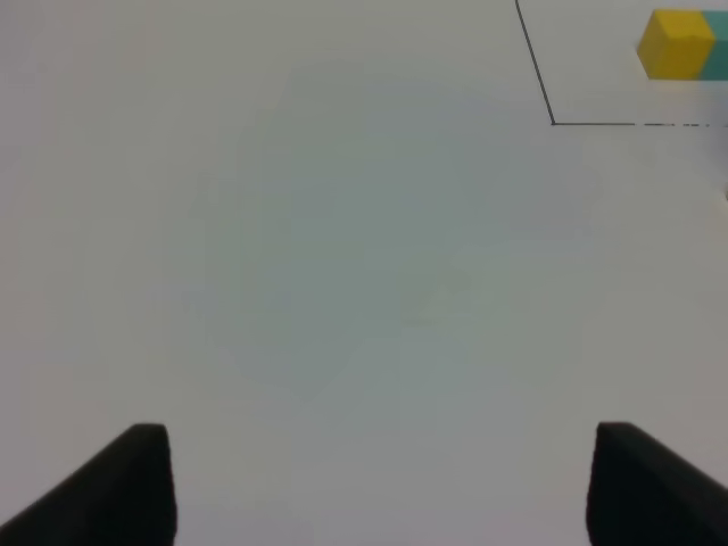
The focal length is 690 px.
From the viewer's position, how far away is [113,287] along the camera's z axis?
1.312ft

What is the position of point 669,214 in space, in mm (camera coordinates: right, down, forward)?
(202, -43, 470)

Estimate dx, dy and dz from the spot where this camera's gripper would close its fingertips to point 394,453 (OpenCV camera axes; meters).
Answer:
(0.009, 0.058, 0.222)

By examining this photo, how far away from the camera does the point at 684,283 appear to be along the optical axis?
0.432 meters

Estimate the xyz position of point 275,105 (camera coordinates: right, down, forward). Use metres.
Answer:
(-0.070, -0.128, 0.514)

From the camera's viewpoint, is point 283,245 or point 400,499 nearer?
point 400,499

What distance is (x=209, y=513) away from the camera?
12.61 inches

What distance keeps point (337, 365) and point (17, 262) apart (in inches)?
7.83

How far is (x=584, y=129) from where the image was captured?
52.1 cm

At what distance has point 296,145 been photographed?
48.9 centimetres

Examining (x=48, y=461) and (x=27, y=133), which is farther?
(x=27, y=133)

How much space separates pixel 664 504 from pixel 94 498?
0.080 meters

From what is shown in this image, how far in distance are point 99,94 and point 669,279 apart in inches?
16.27

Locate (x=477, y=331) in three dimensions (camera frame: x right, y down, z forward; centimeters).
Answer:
(6.1, 3.1, 39.6)

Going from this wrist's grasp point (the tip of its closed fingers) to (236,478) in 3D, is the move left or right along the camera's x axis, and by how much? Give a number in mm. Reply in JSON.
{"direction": "left", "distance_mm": 68}

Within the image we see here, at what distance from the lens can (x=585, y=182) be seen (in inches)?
19.09

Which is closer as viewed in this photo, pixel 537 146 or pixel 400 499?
pixel 400 499

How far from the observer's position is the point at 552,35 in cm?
59.4

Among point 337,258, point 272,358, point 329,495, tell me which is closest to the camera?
point 329,495

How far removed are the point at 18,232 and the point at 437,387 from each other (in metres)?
0.268

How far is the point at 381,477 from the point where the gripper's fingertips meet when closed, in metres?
0.224

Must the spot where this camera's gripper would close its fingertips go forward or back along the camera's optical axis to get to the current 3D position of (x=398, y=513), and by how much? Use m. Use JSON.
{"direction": "forward", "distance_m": 0.203}

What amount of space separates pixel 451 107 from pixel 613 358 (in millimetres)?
234

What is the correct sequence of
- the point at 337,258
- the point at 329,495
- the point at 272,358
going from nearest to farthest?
the point at 329,495 → the point at 272,358 → the point at 337,258

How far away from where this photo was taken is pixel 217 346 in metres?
0.379

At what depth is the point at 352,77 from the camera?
0.541m

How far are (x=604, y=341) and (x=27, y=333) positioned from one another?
12.60 inches
